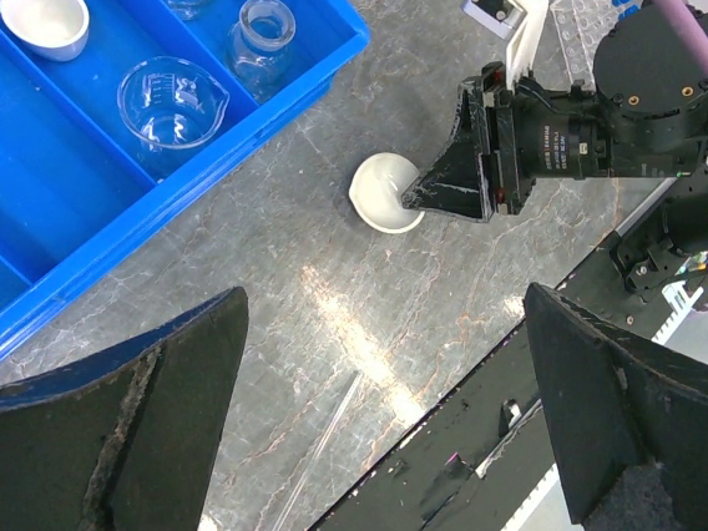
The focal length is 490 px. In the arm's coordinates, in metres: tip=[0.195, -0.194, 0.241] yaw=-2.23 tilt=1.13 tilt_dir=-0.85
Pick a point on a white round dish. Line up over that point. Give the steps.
White round dish: at (388, 192)
Spot straight below the gripper: (268, 323)
Error right in the image ≈ 0.088 m
Error up in the image ≈ 0.106 m
Image right, in the arm's axes = (cos(yaw), sin(yaw)) = (cos(-2.23), sin(-2.23)) = (-0.612, -0.790)
Image up, in the arm's axes = (-sin(yaw), cos(yaw)) = (0.790, -0.612)
Move = error right · image right + error up · image up = 0.088 · (-0.612, -0.790) + 0.106 · (0.790, -0.612) = (0.030, -0.134) m
New position = tip + move = (0.195, -0.194) + (0.030, -0.134) = (0.225, -0.328) m
Distance to move = √(0.030² + (-0.134)²) = 0.137 m
Already lined up (within 0.02 m)? 0.137 ≥ 0.02, so no
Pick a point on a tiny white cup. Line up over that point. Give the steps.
Tiny white cup: at (45, 15)
Spot straight below the gripper: (268, 323)
Error right in the image ≈ -0.156 m
Error up in the image ≈ 0.189 m
Image right, in the arm's axes = (cos(yaw), sin(yaw)) = (cos(-2.23), sin(-2.23)) = (-0.612, -0.790)
Image up, in the arm's axes = (-sin(yaw), cos(yaw)) = (0.790, -0.612)
Move = error right · image right + error up · image up = -0.156 · (-0.612, -0.790) + 0.189 · (0.790, -0.612) = (0.245, 0.008) m
New position = tip + move = (0.195, -0.194) + (0.245, 0.008) = (0.440, -0.186) m
Distance to move = √(0.245² + 0.008²) = 0.245 m
Already lined up (within 0.02 m)? 0.245 ≥ 0.02, so no
